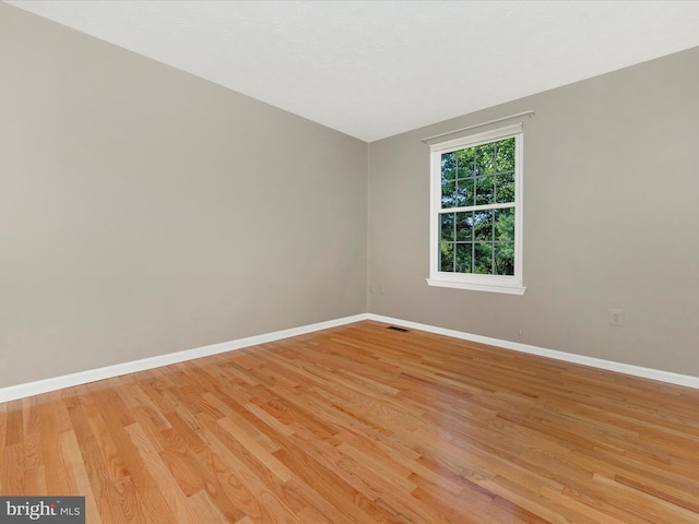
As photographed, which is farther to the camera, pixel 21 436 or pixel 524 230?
pixel 524 230

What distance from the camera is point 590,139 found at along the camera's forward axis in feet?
9.47

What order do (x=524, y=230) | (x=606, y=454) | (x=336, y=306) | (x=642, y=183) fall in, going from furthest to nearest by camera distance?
1. (x=336, y=306)
2. (x=524, y=230)
3. (x=642, y=183)
4. (x=606, y=454)

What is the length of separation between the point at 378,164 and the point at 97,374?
3982mm

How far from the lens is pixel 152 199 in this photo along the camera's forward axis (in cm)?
275

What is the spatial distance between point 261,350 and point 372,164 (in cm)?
306

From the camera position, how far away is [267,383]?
2451 millimetres

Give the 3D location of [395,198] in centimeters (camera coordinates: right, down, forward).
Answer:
(65, -90, 441)

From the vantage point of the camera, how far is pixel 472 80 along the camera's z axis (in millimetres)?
2959

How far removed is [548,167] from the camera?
312 centimetres

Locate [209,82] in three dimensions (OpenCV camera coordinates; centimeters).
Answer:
(-137, -175, 307)

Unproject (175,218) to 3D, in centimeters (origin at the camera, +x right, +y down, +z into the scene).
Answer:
(-160, -40, 288)

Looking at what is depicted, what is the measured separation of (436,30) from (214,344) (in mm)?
3323

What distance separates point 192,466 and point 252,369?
126 cm

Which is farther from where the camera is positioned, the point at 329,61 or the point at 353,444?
the point at 329,61

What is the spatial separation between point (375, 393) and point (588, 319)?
7.11ft

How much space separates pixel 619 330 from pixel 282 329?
10.8 feet

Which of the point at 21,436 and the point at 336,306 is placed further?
the point at 336,306

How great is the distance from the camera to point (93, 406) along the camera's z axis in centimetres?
207

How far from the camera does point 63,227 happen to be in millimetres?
2348

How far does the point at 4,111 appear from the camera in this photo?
2127mm

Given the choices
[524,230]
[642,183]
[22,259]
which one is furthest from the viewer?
[524,230]

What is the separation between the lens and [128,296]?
263 cm
